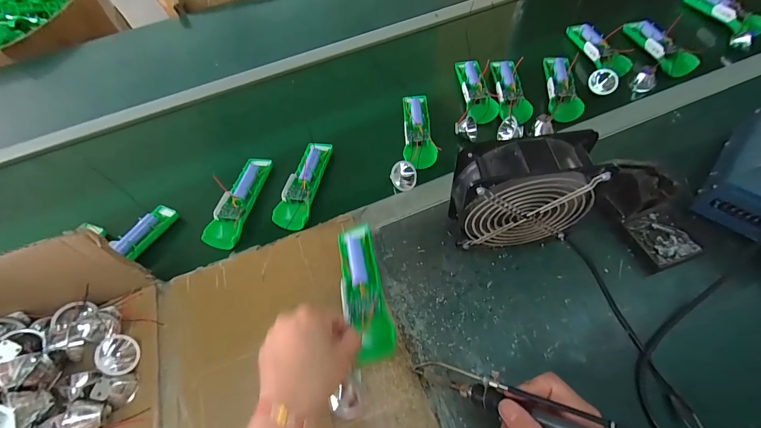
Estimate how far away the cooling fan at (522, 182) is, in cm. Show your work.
Endpoints: (451, 193), (617, 172)
Physical size ≈ 19.6 cm
Apparent size = sqrt((617 - 451)^2 + (193 - 172)^2) = 167 px
Focal length ≈ 330 px
Depth = focal length * physical size / apparent size = 330 * 19.6 / 167 = 38.7 cm
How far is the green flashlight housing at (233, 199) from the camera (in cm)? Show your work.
Endpoints: (261, 158), (214, 248)
Physical size ≈ 15.1 cm
Apparent size = sqrt((261 - 214)^2 + (248 - 158)^2) = 102 px
Depth = focal length * physical size / apparent size = 330 * 15.1 / 102 = 48.9 cm
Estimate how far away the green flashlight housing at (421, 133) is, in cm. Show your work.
Endpoints: (421, 95), (420, 170)
Physical size ≈ 12.0 cm
Apparent size = sqrt((421 - 420)^2 + (170 - 95)^2) = 75 px
Depth = focal length * physical size / apparent size = 330 * 12.0 / 75 = 52.8 cm
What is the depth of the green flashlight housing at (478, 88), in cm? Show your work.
Endpoints: (460, 61), (489, 122)
Physical size ≈ 11.4 cm
Apparent size = sqrt((489 - 460)^2 + (122 - 61)^2) = 68 px
Depth = focal length * physical size / apparent size = 330 * 11.4 / 68 = 55.3 cm
